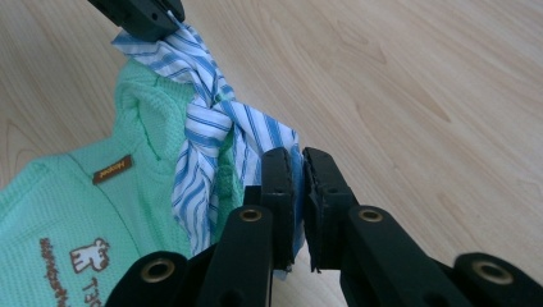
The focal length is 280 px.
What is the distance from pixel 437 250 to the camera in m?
0.18

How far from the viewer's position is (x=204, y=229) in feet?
0.35

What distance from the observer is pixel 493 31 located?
0.25 metres

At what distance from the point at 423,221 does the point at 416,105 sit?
94 mm

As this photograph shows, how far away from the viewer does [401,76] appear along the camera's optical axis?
0.24 m

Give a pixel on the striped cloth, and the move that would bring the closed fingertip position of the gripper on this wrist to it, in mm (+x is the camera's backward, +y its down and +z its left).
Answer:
(211, 146), offset (13, -9, 30)

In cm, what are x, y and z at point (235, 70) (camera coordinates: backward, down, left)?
(-23.7, -7.0, 3.1)

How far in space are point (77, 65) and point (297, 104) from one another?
0.19m

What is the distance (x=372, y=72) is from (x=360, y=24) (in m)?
0.05

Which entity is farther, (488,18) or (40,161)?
(488,18)

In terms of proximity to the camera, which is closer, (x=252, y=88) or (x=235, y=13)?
(x=252, y=88)

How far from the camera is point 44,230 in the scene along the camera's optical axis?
188mm

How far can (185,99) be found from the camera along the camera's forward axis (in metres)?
0.15

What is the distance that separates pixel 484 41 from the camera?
24.9 centimetres

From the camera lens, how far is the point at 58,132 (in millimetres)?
216

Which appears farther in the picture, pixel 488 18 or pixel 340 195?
pixel 488 18

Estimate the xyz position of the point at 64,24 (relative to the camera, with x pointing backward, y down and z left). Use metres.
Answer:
(-0.255, -0.119, 0.191)
